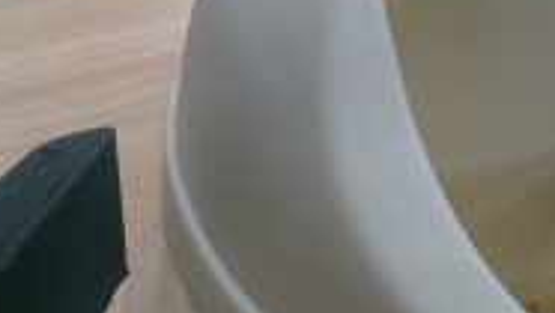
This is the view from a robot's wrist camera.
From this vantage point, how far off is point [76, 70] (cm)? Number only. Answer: 31.8
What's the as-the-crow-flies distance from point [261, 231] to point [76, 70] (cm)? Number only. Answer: 25.9
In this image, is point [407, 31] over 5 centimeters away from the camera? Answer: yes
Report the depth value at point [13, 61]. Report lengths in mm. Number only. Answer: 319
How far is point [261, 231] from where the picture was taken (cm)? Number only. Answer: 8.3
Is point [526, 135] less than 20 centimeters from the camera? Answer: yes
